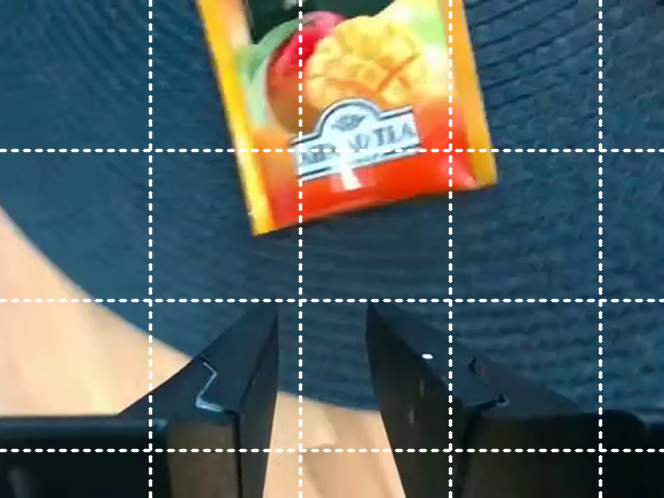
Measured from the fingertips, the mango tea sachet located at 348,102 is 5.7 cm away.
